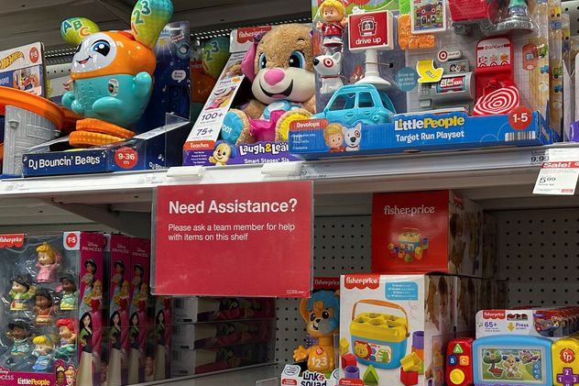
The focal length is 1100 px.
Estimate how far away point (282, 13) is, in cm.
234.9
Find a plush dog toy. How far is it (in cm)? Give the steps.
Position in the image: (275, 86)
Edge pixels: (250, 142), (302, 25)
Size in pixels = sqrt((302 - 250)**2 + (142 - 25)**2) = 128 px
Actual size ~ 24.0 cm
Distance from the camera = focal length * actual size / size in pixels = 1100 * 24.0 / 128 = 206.2 cm
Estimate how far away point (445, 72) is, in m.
1.807
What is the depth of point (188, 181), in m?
1.930
